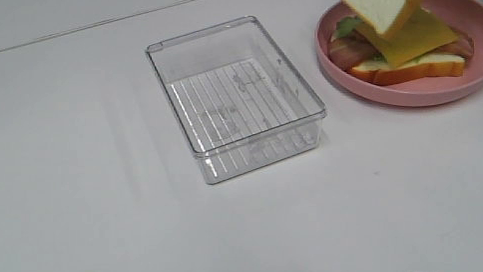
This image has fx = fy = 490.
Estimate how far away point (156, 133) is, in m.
0.53
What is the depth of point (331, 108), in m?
0.54
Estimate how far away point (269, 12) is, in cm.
66.8
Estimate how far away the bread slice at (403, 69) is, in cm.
52.1
